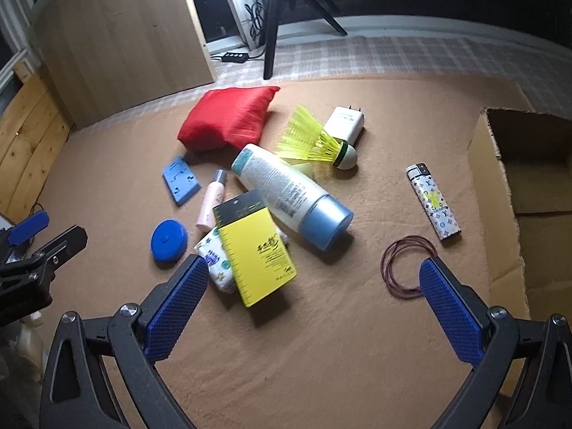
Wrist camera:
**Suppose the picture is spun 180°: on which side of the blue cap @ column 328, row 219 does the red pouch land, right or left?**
Right.

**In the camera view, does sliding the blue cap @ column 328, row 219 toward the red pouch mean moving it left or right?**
Left.

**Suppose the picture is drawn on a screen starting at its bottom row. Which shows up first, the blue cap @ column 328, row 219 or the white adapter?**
The blue cap.

